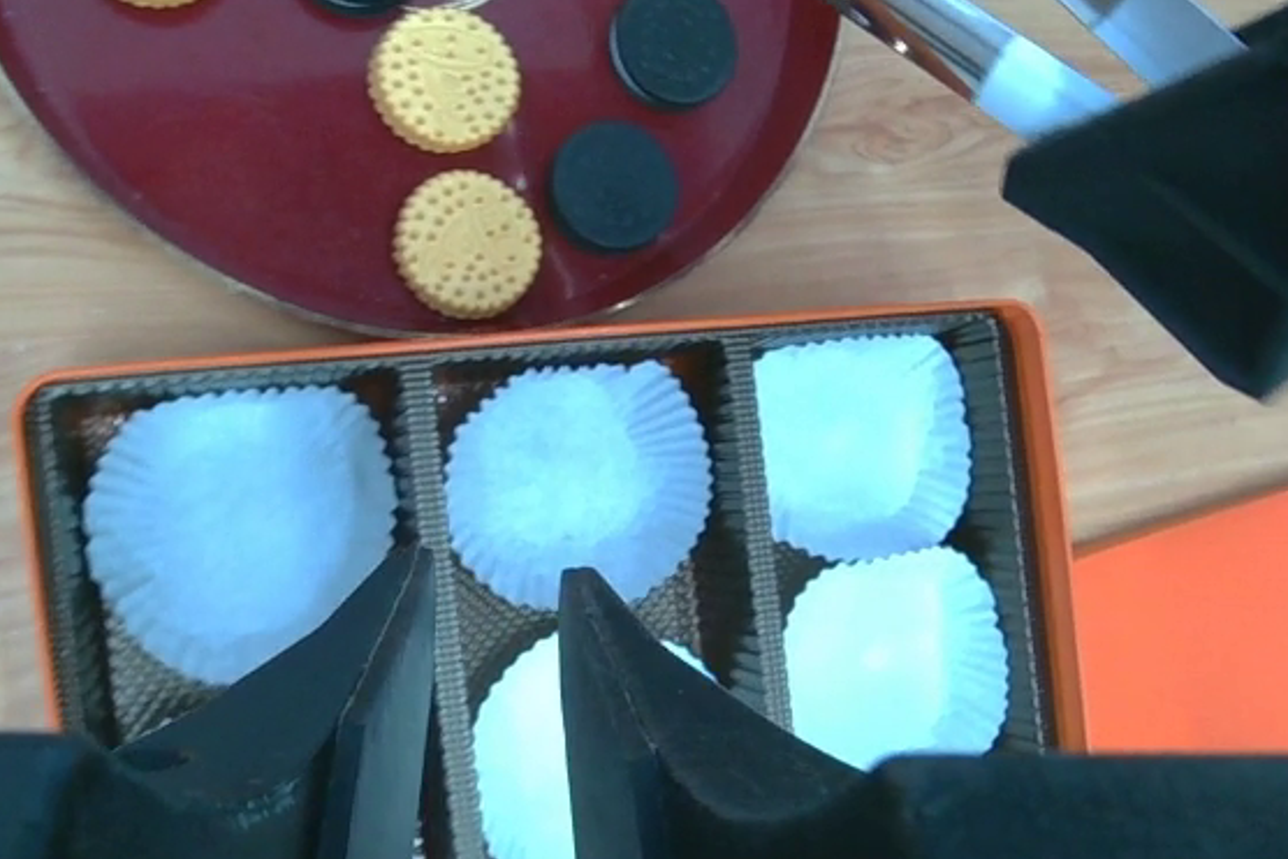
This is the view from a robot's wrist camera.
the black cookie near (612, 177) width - 5 cm.
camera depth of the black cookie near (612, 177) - 34 cm.
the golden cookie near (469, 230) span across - 5 cm.
